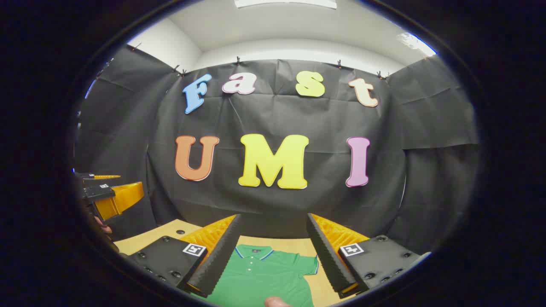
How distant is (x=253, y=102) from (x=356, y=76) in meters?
0.88

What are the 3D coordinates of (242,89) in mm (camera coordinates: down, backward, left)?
(-505, -786, 211)

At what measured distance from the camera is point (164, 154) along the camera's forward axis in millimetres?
711

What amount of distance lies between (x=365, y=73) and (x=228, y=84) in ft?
3.72

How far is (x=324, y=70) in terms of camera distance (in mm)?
797

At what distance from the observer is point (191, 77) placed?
2.663 ft

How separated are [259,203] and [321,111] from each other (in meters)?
0.69

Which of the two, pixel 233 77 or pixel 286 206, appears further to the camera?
pixel 233 77

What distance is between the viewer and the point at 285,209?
66.3 centimetres

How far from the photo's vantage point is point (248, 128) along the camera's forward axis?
0.73 metres

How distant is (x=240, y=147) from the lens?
71.9cm

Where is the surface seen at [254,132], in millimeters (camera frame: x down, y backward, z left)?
(-149, -730, 109)

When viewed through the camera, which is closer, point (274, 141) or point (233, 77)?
point (274, 141)

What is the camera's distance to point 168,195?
2.230 feet

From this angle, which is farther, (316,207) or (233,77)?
(233,77)

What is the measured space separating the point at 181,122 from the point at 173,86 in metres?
0.46

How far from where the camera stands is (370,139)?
67.3 centimetres
